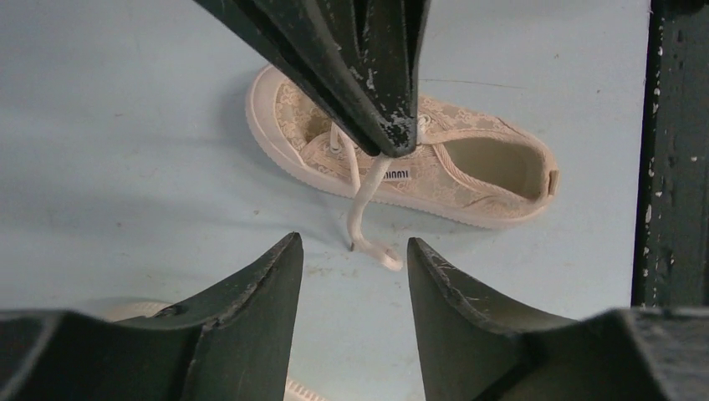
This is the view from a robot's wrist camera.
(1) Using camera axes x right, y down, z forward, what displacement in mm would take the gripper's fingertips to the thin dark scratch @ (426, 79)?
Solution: (63, -124, 164)
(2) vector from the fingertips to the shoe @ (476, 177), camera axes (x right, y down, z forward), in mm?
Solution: (84, -34, 97)
